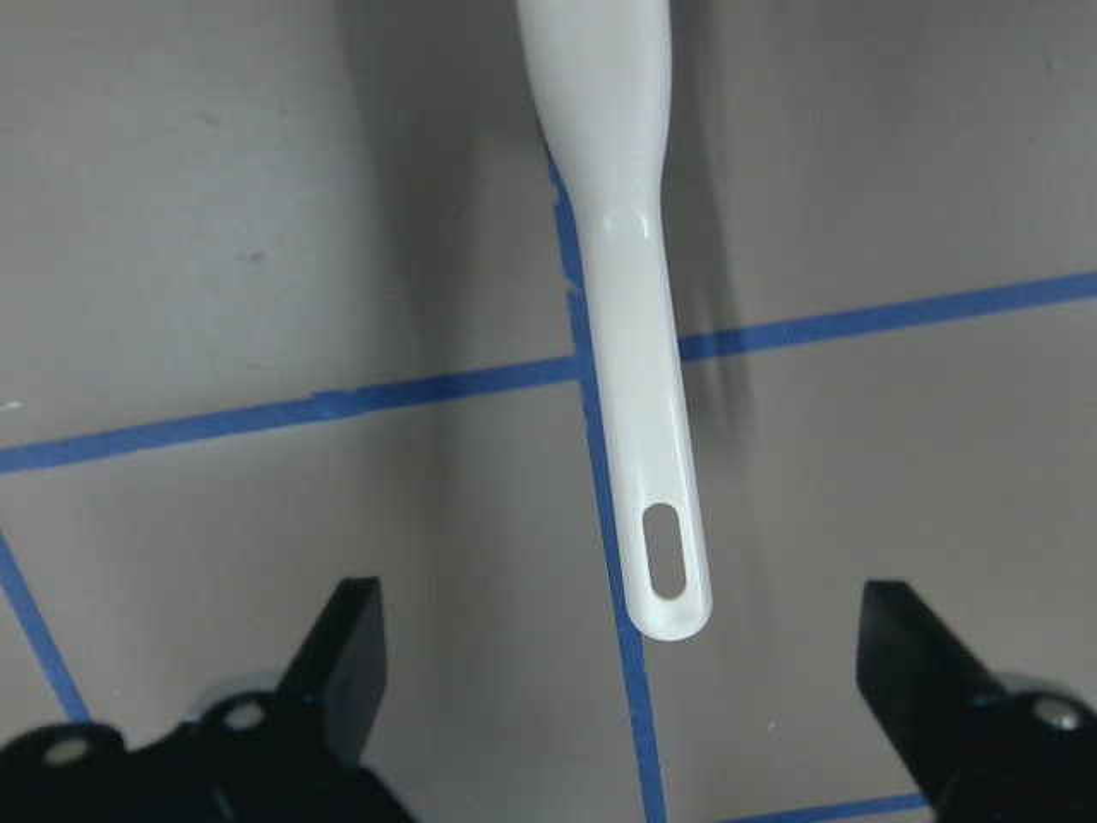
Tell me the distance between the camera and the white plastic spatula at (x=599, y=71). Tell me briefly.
20.2 cm.
